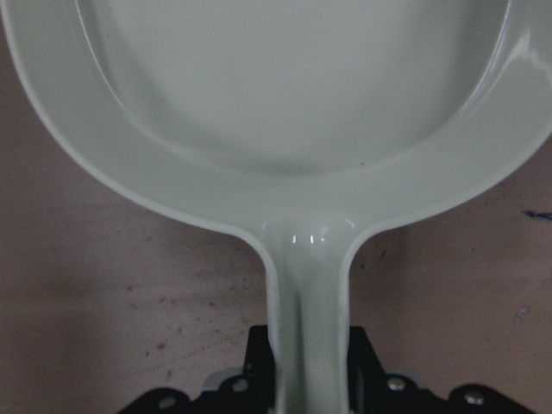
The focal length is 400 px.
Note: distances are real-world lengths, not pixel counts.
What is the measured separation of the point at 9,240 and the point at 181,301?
0.103 meters

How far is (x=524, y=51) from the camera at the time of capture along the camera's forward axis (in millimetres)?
175

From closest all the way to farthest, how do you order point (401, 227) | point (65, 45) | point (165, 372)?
1. point (65, 45)
2. point (401, 227)
3. point (165, 372)

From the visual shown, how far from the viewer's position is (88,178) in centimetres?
21.9

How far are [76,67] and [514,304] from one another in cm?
25.8

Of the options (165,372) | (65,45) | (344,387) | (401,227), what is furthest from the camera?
(165,372)

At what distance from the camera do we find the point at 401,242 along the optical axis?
8.74 inches

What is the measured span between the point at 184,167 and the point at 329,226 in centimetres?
7.5

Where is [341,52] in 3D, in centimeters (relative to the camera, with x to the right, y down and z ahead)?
(3.1, -7.4, 19.1)

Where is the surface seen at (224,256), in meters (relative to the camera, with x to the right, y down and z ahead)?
(-0.030, 0.028, 0.227)

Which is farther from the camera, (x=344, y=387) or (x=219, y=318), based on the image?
(x=219, y=318)

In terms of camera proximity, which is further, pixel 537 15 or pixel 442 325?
pixel 442 325

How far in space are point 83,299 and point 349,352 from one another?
6.63 inches

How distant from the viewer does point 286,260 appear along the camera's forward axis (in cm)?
15.1

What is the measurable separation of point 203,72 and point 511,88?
139mm

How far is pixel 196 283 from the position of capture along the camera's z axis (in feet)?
0.757

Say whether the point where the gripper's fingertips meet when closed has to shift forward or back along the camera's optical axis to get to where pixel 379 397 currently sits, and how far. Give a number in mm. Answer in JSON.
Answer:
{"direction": "back", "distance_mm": 52}

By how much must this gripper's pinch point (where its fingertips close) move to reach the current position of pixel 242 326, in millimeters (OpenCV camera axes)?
(-32, 13, 76)

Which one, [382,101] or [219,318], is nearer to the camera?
[382,101]

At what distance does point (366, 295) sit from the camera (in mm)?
230

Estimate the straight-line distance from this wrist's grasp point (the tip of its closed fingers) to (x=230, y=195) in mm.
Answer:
72

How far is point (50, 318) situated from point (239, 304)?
0.114 m

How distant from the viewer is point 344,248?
0.146 m

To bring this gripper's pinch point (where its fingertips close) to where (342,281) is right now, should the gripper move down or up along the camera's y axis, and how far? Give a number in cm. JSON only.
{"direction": "up", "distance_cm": 3.1}

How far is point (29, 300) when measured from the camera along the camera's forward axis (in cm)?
23.6

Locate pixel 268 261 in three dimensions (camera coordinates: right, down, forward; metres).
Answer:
(-0.003, 0.020, 0.147)

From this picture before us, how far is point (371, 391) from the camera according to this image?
0.114 meters
